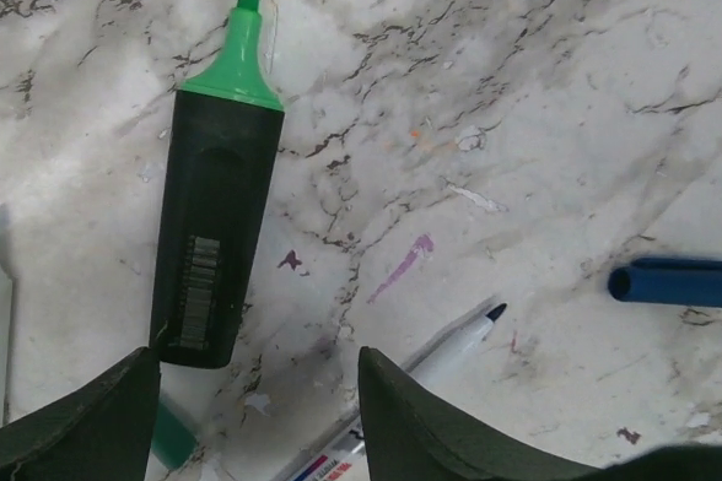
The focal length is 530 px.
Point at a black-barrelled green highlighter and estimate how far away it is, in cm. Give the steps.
Location: (211, 226)
Opposite edges: (167, 171), (269, 186)
Size in pixels = sqrt((269 - 167)**2 + (186 - 171)**2) = 103 px
True size ~ 2.6 cm
Distance = focal length * true size / size in pixels = 530 * 2.6 / 103 = 13.4 cm
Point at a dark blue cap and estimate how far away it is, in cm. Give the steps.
Location: (680, 285)
Opposite edges: (680, 304), (684, 257)
Size in pixels = sqrt((684 - 680)**2 + (304 - 257)**2) = 47 px
True size ~ 1.5 cm
Distance = focal length * true size / size in pixels = 530 * 1.5 / 47 = 16.9 cm
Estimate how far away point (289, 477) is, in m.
0.178
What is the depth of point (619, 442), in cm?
18.7
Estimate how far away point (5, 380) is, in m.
0.157
